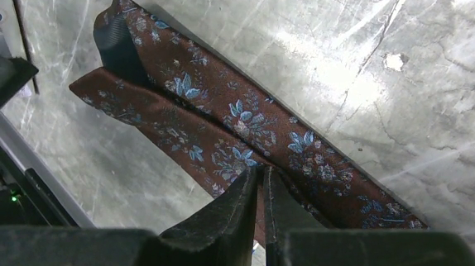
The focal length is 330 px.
fingertips to the fabric at 160,83 under 3 cm? Yes or no?
No
